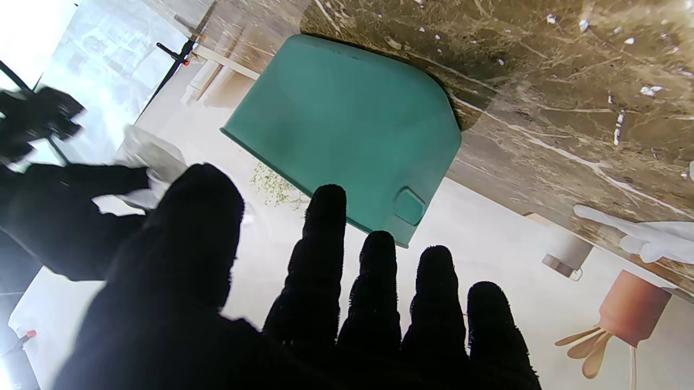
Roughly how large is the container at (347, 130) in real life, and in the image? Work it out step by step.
Actual size ≈ 23.3 cm
Edge pixels: (266, 68), (439, 183)
Size in pixels = sqrt((439 - 266)^2 + (183 - 68)^2) = 208 px
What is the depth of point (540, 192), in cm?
37.5
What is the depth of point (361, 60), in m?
0.276
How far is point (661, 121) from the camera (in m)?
0.164
